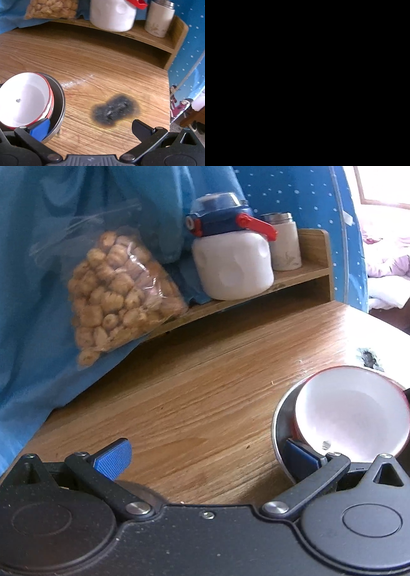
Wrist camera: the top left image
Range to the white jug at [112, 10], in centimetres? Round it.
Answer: Somewhere near 24 centimetres.
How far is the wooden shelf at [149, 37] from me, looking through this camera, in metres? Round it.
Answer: 0.30 metres, roughly.
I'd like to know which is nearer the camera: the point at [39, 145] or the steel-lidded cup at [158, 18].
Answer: The closer one is the point at [39, 145].
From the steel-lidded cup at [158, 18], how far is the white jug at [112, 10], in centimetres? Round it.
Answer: ~13 centimetres
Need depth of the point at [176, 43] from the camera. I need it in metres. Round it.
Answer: About 0.27 metres.
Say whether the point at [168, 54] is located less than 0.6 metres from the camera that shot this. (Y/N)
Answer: Y.
